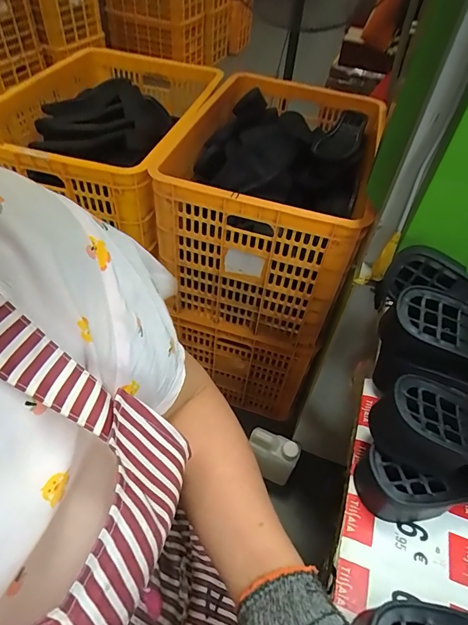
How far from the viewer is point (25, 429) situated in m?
0.203

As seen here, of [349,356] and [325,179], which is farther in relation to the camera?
[325,179]

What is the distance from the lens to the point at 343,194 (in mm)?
1014

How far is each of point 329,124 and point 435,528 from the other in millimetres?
1148

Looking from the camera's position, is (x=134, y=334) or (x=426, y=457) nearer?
(x=134, y=334)

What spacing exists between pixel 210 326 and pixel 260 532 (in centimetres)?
74.8

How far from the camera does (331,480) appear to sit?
1.021m

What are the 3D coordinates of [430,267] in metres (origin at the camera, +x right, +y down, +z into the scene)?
(0.212, -0.048, 0.423)

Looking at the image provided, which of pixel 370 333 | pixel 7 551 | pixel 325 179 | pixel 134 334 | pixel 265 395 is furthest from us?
pixel 265 395

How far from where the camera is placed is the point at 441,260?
414mm

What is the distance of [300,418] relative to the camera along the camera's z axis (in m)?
1.029

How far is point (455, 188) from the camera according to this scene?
50.9 cm

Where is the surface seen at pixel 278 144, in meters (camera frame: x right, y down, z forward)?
(0.104, -0.387, 0.908)

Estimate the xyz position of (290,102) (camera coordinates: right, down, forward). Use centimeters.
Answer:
(18.3, -67.3, 126.2)

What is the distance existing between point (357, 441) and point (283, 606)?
192mm

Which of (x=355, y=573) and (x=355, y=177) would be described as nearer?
(x=355, y=573)

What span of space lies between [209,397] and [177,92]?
1.170m

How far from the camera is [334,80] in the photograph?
2.485 meters

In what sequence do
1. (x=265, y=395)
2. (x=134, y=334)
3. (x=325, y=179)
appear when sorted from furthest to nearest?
(x=265, y=395), (x=325, y=179), (x=134, y=334)

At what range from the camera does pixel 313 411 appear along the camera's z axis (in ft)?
3.249

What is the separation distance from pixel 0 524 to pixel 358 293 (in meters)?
0.538

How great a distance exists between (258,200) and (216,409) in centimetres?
44.5

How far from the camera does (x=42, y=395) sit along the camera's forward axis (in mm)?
200
